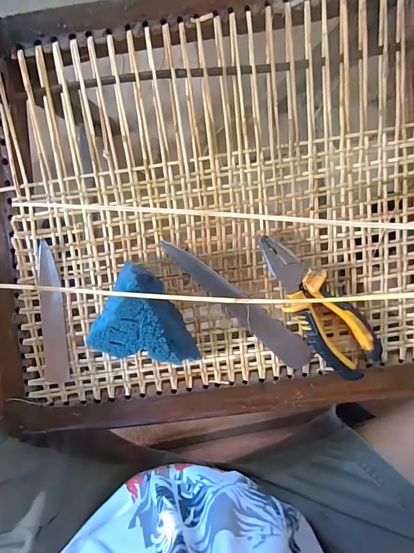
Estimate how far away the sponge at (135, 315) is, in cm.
31.6
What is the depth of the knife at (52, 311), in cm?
33.8
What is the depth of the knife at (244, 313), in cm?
33.8
